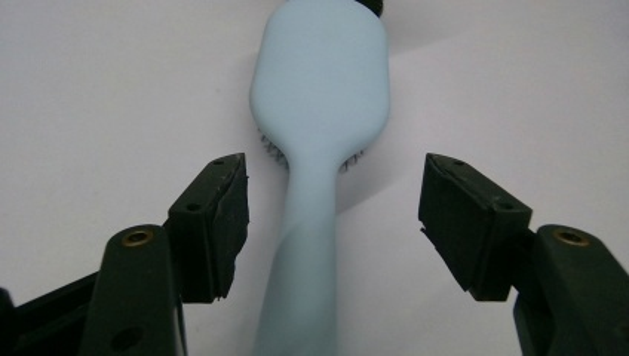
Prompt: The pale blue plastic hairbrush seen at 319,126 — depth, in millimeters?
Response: About 148 mm.

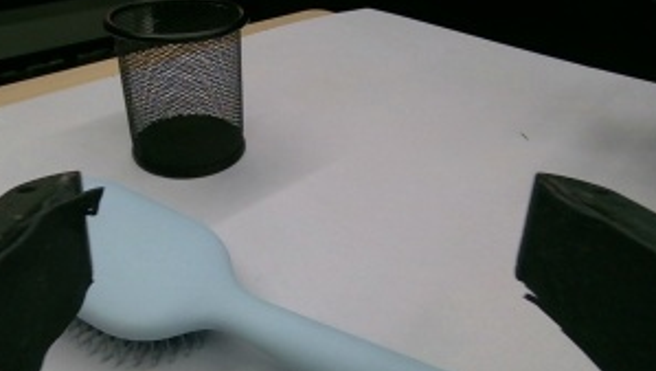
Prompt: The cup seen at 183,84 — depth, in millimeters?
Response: About 280 mm.

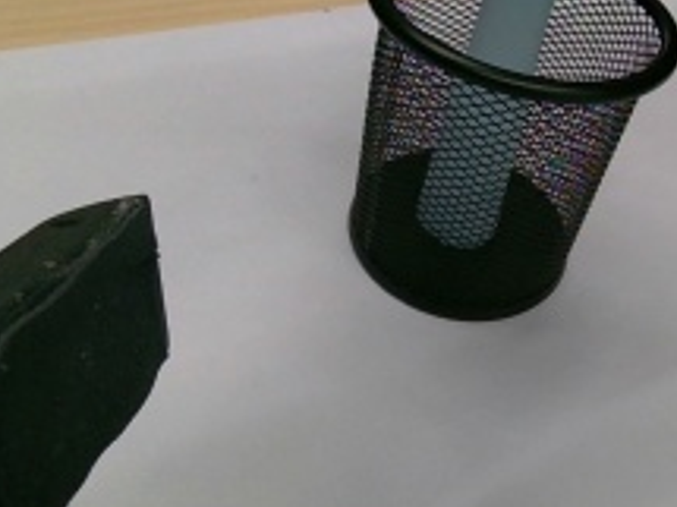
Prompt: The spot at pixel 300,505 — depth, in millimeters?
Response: About 188 mm.

